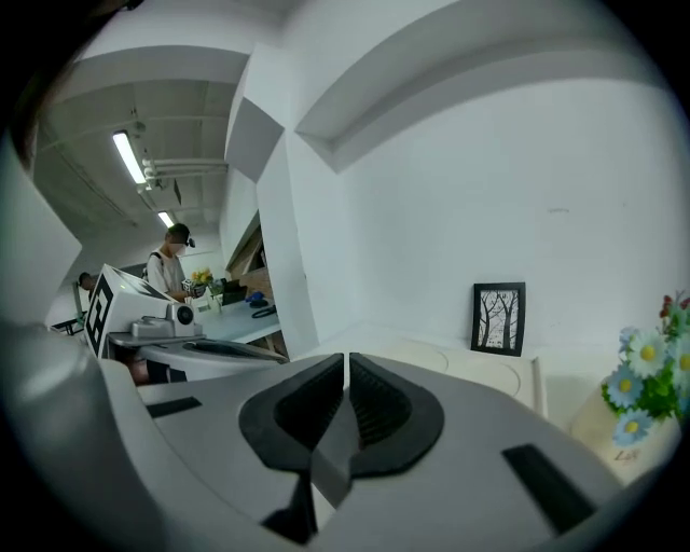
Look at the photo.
pixel (294,247) distance from lens: 49.2cm
range to pixel (349,292): 58.6cm
distance from camera to pixel (280,318): 74.1cm
pixel (314,151)–pixel (259,258) distance: 67.1cm
pixel (259,258) depth estimate: 90.9cm
viewer distance to pixel (314,151): 51.4cm
pixel (306,138) range from camera: 49.2cm
